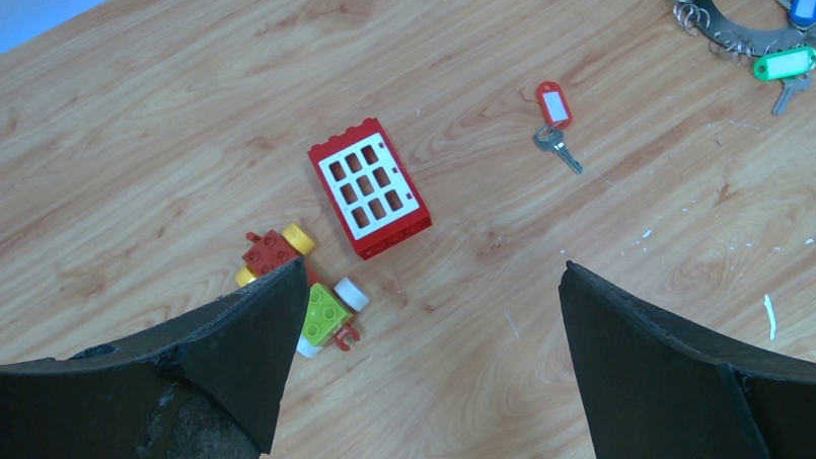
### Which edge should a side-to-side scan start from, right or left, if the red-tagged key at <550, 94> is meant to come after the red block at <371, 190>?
left

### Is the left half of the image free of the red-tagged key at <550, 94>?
yes

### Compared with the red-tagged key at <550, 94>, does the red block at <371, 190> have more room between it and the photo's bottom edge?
no

